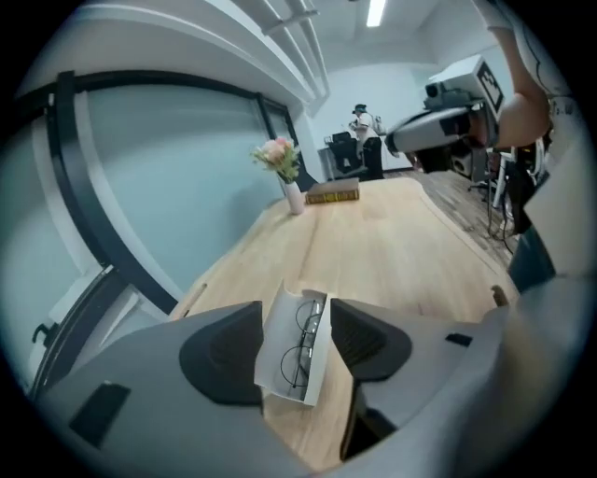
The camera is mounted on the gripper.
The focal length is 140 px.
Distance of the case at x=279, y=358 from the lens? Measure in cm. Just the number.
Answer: 16.3
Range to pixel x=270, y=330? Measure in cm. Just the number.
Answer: 19.5
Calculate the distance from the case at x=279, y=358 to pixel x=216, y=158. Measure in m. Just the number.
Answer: 1.111
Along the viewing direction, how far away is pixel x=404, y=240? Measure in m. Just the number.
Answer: 0.275
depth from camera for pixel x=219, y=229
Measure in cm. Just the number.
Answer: 84.5
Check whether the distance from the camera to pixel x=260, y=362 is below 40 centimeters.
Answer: Yes
